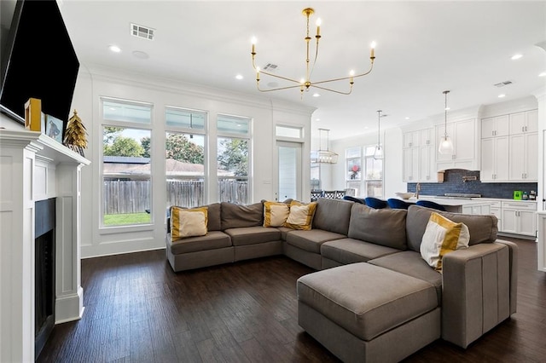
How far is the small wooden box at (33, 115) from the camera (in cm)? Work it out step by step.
Edge pixels: (33, 97), (33, 131)
True size ≈ 18.5 cm
Apparent size = 131 − 97 = 34 px
Focal length ≈ 250 px
Distance = focal length × true size ÷ apparent size = 250 × 18.5 ÷ 34 = 136.0 cm
